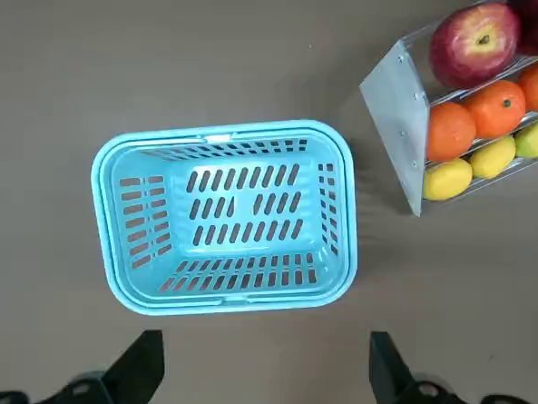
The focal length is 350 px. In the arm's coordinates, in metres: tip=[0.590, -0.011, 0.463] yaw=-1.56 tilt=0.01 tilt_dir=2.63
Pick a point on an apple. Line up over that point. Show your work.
Apple: at (474, 44)
Where the gripper would land: (288, 216)
Error right in the image ~ 0.178 m
Error up in the image ~ 0.192 m
Image right, in the arm's axes = (cos(yaw), sin(yaw)) = (cos(-1.56), sin(-1.56)) = (0.011, -1.000)
Image up, in the arm's axes = (-sin(yaw), cos(yaw)) = (1.000, 0.011)
Move = error right * image right + error up * image up = 0.178 * (0.011, -1.000) + 0.192 * (1.000, 0.011) = (0.194, -0.176) m
Goal = tip + move = (0.590, -0.011) + (0.194, -0.176) = (0.784, -0.187) m
Length of the move = sqrt(0.194**2 + (-0.176)**2) = 0.262 m
Lined up already (within 0.02 m)? 0.262 >= 0.02, so no
